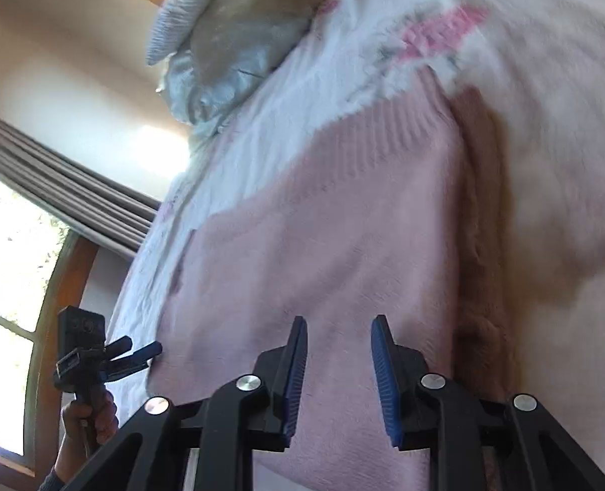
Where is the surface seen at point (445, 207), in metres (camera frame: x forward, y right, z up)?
(0.130, 0.065, 0.017)

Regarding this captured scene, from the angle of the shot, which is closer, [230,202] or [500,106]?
[500,106]

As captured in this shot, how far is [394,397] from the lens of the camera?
0.075 meters

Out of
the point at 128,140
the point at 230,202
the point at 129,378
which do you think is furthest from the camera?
the point at 128,140

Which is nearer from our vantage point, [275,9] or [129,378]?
[129,378]

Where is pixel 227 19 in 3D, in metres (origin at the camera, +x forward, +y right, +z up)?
(0.690, -0.237, 0.643)

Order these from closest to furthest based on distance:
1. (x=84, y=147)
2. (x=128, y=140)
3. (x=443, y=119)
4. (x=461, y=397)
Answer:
(x=461, y=397) < (x=443, y=119) < (x=84, y=147) < (x=128, y=140)

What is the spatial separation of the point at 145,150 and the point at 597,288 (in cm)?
212.7

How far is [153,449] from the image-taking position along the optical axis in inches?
2.12

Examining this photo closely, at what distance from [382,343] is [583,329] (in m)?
0.090

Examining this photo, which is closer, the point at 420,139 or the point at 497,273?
the point at 497,273

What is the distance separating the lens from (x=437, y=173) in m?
0.140

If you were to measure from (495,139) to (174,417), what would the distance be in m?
0.202

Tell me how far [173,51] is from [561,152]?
113.6cm

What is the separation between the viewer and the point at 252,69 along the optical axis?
0.733m

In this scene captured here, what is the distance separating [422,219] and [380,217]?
0.106ft

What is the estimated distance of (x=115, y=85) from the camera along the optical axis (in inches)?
66.99

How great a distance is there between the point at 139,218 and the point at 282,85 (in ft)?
4.100

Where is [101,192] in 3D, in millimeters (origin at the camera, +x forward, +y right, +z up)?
(1359, -1068, 273)

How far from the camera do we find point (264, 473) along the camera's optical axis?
177 mm

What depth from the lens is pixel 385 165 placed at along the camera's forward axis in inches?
7.14

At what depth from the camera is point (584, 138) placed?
4.16 inches

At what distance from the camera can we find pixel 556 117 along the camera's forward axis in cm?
12.2
